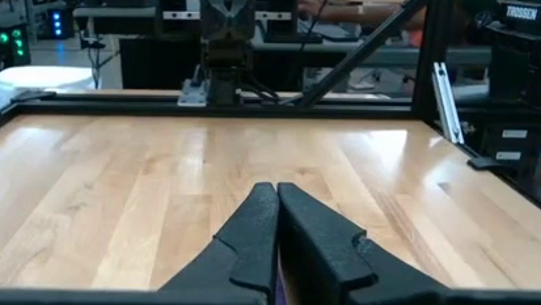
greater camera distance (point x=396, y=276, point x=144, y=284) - point x=144, y=284
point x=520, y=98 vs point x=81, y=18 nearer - point x=520, y=98
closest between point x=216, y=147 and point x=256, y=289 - point x=256, y=289
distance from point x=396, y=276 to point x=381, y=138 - 65.4 cm
